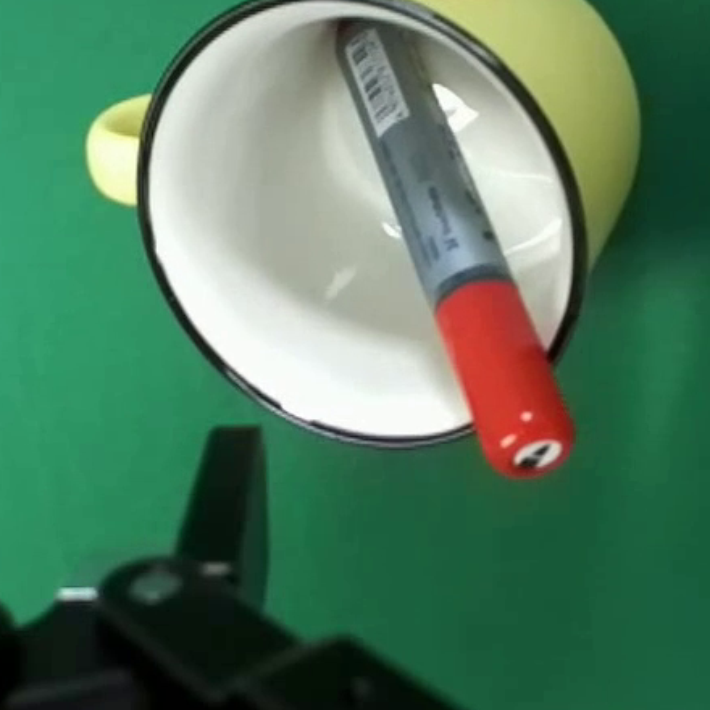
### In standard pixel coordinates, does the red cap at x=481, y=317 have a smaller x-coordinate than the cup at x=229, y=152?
No.

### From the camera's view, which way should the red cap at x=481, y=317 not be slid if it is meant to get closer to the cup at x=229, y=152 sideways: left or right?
Right.

